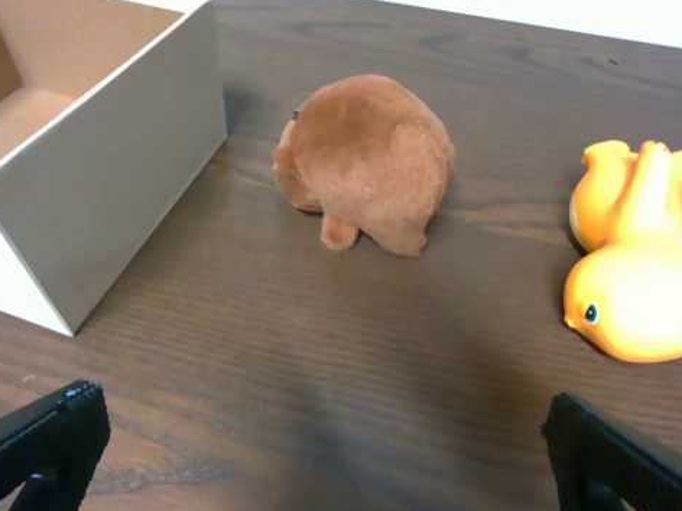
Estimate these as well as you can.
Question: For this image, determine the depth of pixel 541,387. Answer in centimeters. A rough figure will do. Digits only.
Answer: 24

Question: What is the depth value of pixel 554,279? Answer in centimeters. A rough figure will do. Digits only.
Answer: 29

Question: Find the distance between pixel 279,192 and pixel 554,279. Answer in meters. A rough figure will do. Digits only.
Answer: 0.18

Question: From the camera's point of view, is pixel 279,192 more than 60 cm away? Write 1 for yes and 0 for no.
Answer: 0

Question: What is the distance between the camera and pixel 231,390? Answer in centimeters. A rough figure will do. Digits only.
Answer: 23

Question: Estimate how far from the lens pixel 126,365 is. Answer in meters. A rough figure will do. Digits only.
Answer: 0.23

